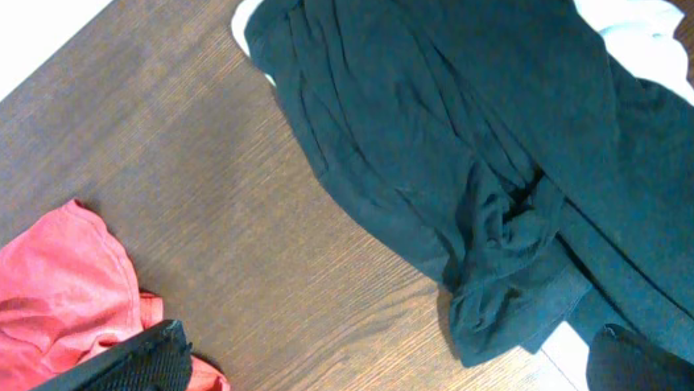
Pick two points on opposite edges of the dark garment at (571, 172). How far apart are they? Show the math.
Actual size ≈ 23.9 cm
Endpoints: (452, 294), (657, 86)
Size in pixels = √((657 − 452)² + (294 − 86)²) = 292 px
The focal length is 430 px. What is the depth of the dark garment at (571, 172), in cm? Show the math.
Depth = focal length × actual size ÷ size in pixels = 430 × 23.9 ÷ 292 = 35.2 cm
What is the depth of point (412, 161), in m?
0.355
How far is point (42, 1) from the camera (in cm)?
39.4
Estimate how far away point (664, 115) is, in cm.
34.4
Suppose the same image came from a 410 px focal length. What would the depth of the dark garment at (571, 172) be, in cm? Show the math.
Depth = focal length × actual size ÷ size in pixels = 410 × 23.9 ÷ 292 = 33.6 cm
